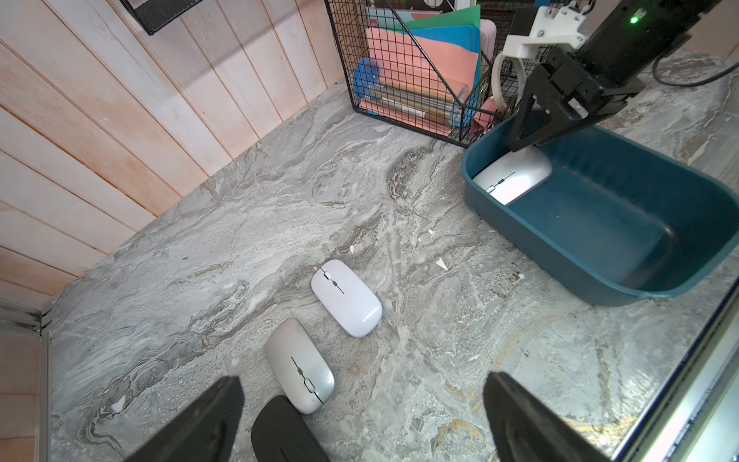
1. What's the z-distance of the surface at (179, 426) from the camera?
0.070 m
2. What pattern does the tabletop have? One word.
Marble
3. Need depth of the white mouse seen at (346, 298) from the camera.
0.330 m
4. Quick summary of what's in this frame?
A wrist-camera view of a marbled grey surface with several computer mice lying on it, while another robot gripper reaches into a teal bin holding a white mouse, next to a black wire basket of colourful items.
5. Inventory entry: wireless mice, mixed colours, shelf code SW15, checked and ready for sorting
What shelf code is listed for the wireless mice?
SW15
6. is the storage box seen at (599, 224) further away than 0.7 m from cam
no
